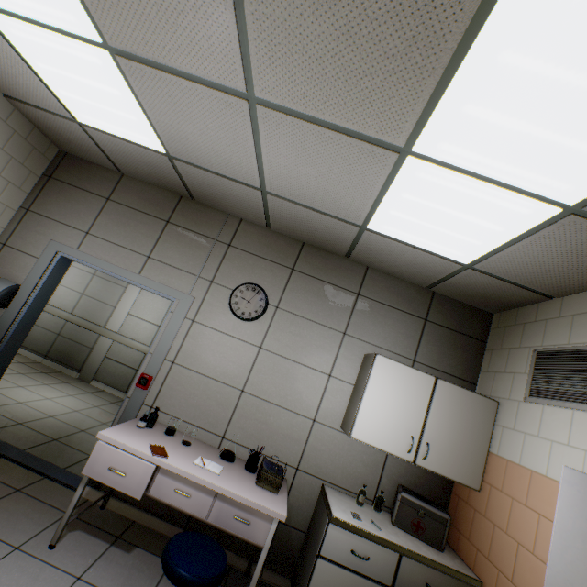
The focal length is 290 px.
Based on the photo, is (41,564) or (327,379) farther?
(327,379)

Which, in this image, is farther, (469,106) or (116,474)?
(116,474)

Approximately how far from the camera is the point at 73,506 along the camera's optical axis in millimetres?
2252

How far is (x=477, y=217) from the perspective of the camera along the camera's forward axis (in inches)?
80.0

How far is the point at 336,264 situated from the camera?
11.4ft

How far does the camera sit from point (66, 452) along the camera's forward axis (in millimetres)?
3439

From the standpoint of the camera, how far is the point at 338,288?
3.41 m

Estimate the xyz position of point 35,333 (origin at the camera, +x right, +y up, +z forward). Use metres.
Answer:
(-5.58, -0.86, 6.34)

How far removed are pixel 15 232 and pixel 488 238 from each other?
16.2 ft

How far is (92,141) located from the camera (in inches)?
126

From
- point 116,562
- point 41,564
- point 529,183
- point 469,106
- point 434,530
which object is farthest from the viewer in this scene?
point 434,530

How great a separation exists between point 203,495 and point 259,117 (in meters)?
2.81

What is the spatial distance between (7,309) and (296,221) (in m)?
3.34

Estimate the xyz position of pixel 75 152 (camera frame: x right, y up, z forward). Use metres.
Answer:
(-2.71, 1.75, 3.66)

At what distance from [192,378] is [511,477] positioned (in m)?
2.99

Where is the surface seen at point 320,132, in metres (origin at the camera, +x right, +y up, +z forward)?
(0.17, 1.02, 1.86)

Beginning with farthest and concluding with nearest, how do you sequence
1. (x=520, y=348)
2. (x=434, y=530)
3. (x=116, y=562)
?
(x=520, y=348) → (x=434, y=530) → (x=116, y=562)

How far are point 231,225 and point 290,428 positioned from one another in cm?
241

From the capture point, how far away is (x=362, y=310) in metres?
3.36

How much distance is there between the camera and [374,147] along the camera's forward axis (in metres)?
1.80

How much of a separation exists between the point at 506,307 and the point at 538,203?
68.8 inches

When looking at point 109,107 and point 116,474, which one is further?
point 109,107

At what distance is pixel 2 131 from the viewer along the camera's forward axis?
3.12 meters
